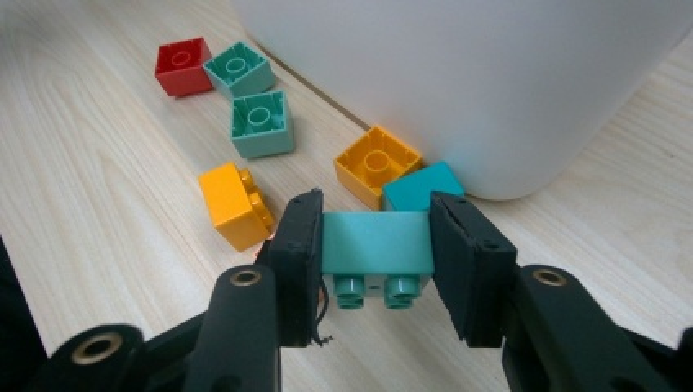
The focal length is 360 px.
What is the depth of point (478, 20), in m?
0.10
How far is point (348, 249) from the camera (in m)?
0.10
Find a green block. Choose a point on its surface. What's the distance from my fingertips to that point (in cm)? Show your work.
Where the fingertips would meet: pixel (373, 216), depth ≈ 11.2 cm
Green block: pixel (376, 242), depth ≈ 9.7 cm
Ahead = object depth - fingertip depth = 9.7 - 11.2 = -1.5 cm
Right of the fingertips ≈ 0.0 cm
Down from the fingertips ≈ 0.6 cm
Straight-line distance = √(ahead² + right² + down²) = √((-1.5)² + 0.0² + 0.6²) = 1.6 cm
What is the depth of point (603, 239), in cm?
16.9
